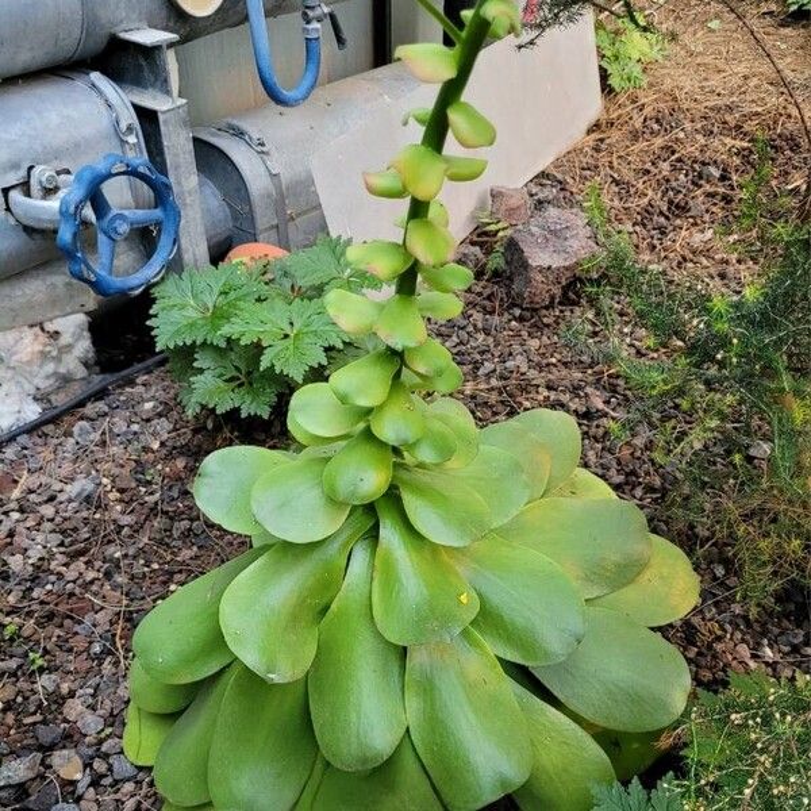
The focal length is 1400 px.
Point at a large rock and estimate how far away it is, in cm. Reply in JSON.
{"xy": [546, 256], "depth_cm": 255.1}
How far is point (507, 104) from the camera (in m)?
2.955
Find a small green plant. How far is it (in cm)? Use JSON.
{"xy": [253, 327], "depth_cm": 201.0}
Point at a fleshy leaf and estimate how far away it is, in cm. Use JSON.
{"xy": [357, 675], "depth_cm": 159.2}
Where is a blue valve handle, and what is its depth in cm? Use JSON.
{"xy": [116, 225], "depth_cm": 217.0}
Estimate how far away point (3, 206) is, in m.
2.140
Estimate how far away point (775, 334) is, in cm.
180.5
